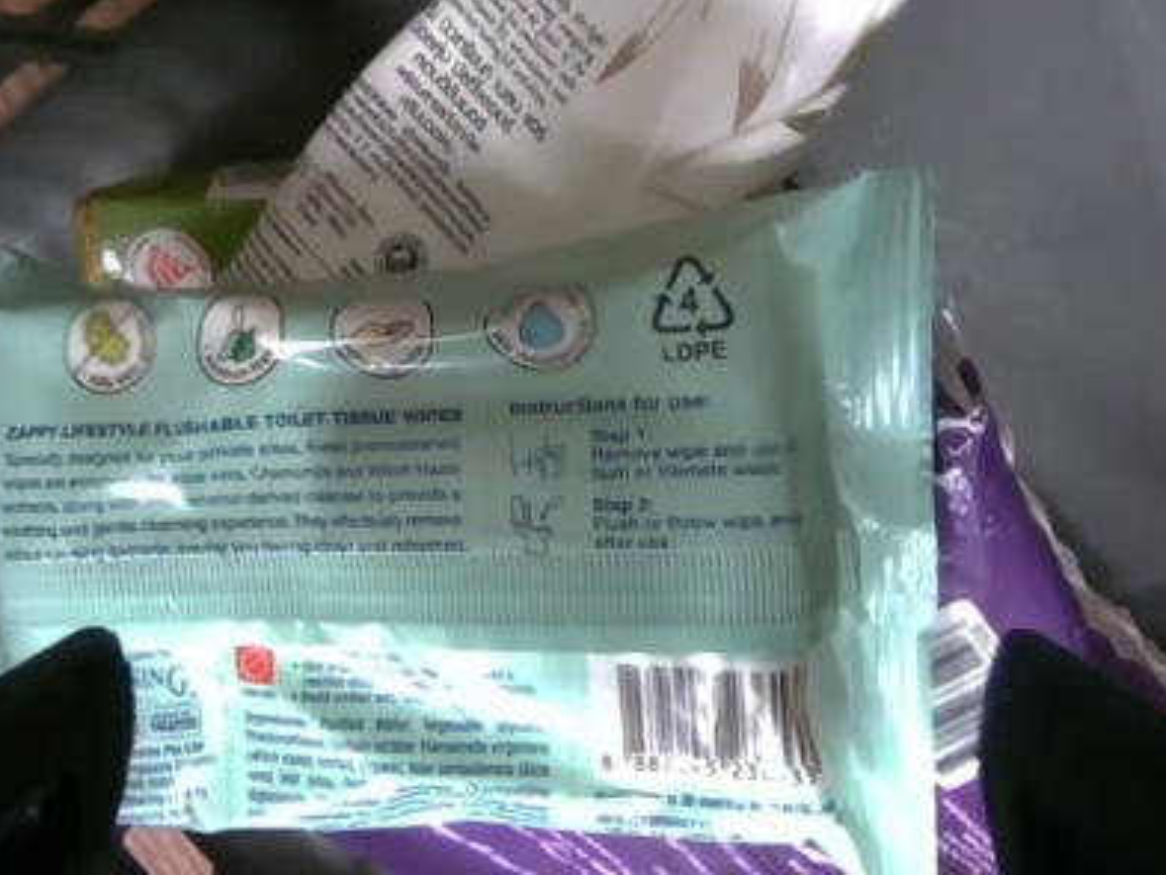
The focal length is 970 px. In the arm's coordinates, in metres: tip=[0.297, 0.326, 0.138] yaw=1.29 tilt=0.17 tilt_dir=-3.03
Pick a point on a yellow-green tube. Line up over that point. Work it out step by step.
Yellow-green tube: at (167, 238)
Going straight down, the gripper lands at: (544, 587)
Offset right in the picture ~ -0.070 m
Offset up in the picture ~ 0.028 m
Picture right, in the arm's axes = (cos(yaw), sin(yaw)) = (cos(1.29), sin(1.29)) = (0.277, 0.961)
Picture up, in the arm's axes = (-sin(yaw), cos(yaw)) = (-0.961, 0.277)
Move = offset right * picture right + offset up * picture up = -0.070 * (0.277, 0.961) + 0.028 * (-0.961, 0.277) = (-0.046, -0.060) m
New position = tip + move = (0.297, 0.326) + (-0.046, -0.060) = (0.251, 0.266) m
Distance to move = sqrt((-0.046)**2 + (-0.060)**2) = 0.076 m
Lined up to begin with (within 0.02 m)? 0.076 >= 0.02, so no
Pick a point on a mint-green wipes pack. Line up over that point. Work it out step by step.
Mint-green wipes pack: at (479, 490)
Going straight down, the gripper lands at: (544, 587)
Offset right in the picture ~ -0.008 m
Offset up in the picture ~ 0.010 m
Picture right, in the arm's axes = (cos(yaw), sin(yaw)) = (cos(1.29), sin(1.29)) = (0.277, 0.961)
Picture up, in the arm's axes = (-sin(yaw), cos(yaw)) = (-0.961, 0.277)
Move = offset right * picture right + offset up * picture up = -0.008 * (0.277, 0.961) + 0.010 * (-0.961, 0.277) = (-0.012, -0.005) m
New position = tip + move = (0.297, 0.326) + (-0.012, -0.005) = (0.285, 0.321) m
Distance to move = sqrt((-0.012)**2 + (-0.005)**2) = 0.013 m
Lined up to begin with (within 0.02 m)? 0.013 < 0.02, so yes
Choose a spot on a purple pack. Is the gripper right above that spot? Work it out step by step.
Purple pack: at (1013, 550)
Going straight down, the gripper lands at: (544, 587)
Offset right in the picture ~ 0.060 m
Offset up in the picture ~ -0.001 m
Picture right, in the arm's axes = (cos(yaw), sin(yaw)) = (cos(1.29), sin(1.29)) = (0.277, 0.961)
Picture up, in the arm's axes = (-sin(yaw), cos(yaw)) = (-0.961, 0.277)
Move = offset right * picture right + offset up * picture up = 0.060 * (0.277, 0.961) + (-0.001) * (-0.961, 0.277) = (0.018, 0.057) m
New position = tip + move = (0.297, 0.326) + (0.018, 0.057) = (0.315, 0.383) m
Distance to move = sqrt(0.018**2 + 0.057**2) = 0.060 m
Lined up (within 0.02 m)? 0.060 >= 0.02, so no
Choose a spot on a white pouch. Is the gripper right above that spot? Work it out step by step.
White pouch: at (597, 45)
Going straight down, the gripper lands at: (544, 587)
Offset right in the picture ~ 0.004 m
Offset up in the picture ~ 0.061 m
Picture right, in the arm's axes = (cos(yaw), sin(yaw)) = (cos(1.29), sin(1.29)) = (0.277, 0.961)
Picture up, in the arm's axes = (-sin(yaw), cos(yaw)) = (-0.961, 0.277)
Move = offset right * picture right + offset up * picture up = 0.004 * (0.277, 0.961) + 0.061 * (-0.961, 0.277) = (-0.058, 0.021) m
New position = tip + move = (0.297, 0.326) + (-0.058, 0.021) = (0.239, 0.347) m
Distance to move = sqrt((-0.058)**2 + 0.021**2) = 0.062 m
Lined up (within 0.02 m)? 0.062 >= 0.02, so no
